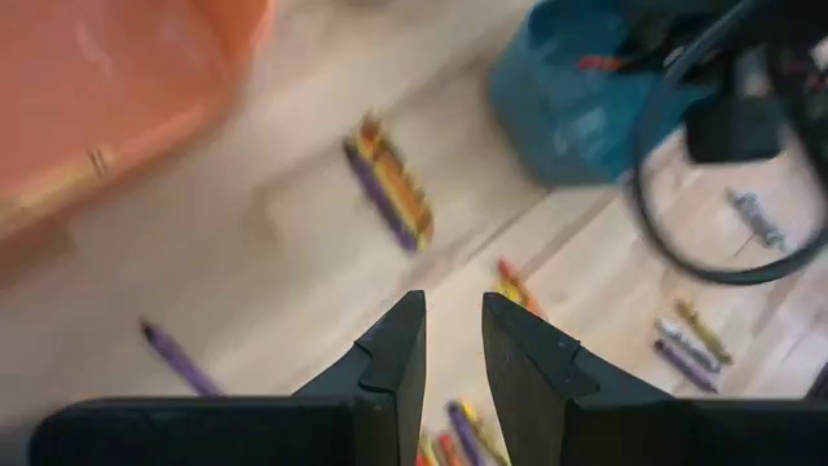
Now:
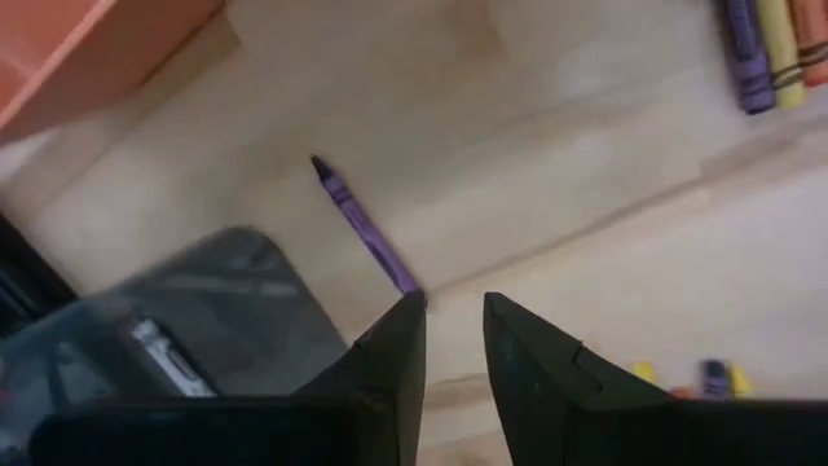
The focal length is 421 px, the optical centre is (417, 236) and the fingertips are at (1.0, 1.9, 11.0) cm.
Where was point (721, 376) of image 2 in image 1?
[458, 413]
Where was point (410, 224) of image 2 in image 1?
[228, 364]
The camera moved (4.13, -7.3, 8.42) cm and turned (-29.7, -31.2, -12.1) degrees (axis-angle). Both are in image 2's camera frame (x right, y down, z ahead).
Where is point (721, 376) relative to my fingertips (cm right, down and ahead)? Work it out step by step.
Same point in image 1: (458, 413)
Lens distortion: small
With the camera's turn undone = (458, 413) rotated by (29.7, 31.2, 12.1) degrees = (696, 225)
Disparity in y = 225 - 376 = -151 px
Pixels from centre = 225 - 236 = -11 px
Depth = (focal length * move down - pixels from centre * move ahead) / disparity = (421 * (-7.3) - (-11) * 8.42) / (-151) = (-3073.3 - (-92.62)) / (-151) = -2980.68 / (-151) = 19.7 cm
Right of the camera ≈ 14.4 cm
Down from the camera ≈ 6.6 cm
Offset = (right, down, depth) - fingertips = (14.4, 6.6, 19.7) - (1.0, 1.9, 11.0) = (13.4, 4.7, 8.7) cm
Would closing now pinch that exact spot? no
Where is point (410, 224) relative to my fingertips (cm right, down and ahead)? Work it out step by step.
Same point in image 1: (228, 364)
Lens distortion: small
With the camera's turn undone = (228, 364) rotated by (29.7, 31.2, 12.1) degrees = (475, 120)
Disparity in y = 120 - 224 = -104 px
Pixels from centre = 120 - 236 = -116 px
Depth = (focal length * move down - pixels from centre * move ahead) / disparity = (421 * (-7.3) - (-116) * 8.42) / (-104) = (-3073.3 - (-976.72)) / (-104) = -2096.58 / (-104) = 20.2 cm
Right of the camera = (x - centre x) * depth / focal length = (410 - 417) * 20.2 / 421 = -0.3 cm
Down from the camera = (y - centre y) * depth / focal length = (224 - 236) * 20.2 / 421 = -0.6 cm
Offset = (right, down, depth) - fingertips = (-0.3, -0.6, 20.2) - (1.0, 1.9, 11.0) = (-1.3, -2.5, 9.2) cm
Would closing now pinch that exact spot? no
